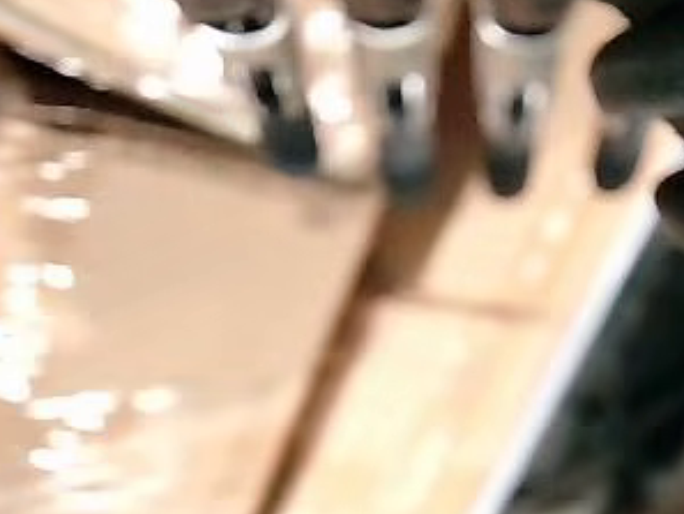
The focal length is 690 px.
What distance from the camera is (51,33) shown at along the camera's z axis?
0.181 metres

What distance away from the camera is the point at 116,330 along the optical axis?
0.759 ft

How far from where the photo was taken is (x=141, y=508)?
0.896 feet

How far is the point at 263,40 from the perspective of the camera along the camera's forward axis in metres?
0.129

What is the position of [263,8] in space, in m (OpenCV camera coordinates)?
(-0.012, -0.041, 0.124)

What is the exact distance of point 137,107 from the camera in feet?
0.670

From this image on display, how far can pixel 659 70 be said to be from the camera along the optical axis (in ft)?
0.237

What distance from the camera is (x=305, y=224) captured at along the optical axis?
10.17 inches

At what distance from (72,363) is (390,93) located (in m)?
0.130

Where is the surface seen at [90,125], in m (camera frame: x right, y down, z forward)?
(-0.064, -0.033, 0.197)

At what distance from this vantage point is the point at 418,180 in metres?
0.218

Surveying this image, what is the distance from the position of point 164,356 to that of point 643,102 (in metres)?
0.201

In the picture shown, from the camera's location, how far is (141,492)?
0.884ft

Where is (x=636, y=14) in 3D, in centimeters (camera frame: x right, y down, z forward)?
(3.3, -2.7, 7.8)
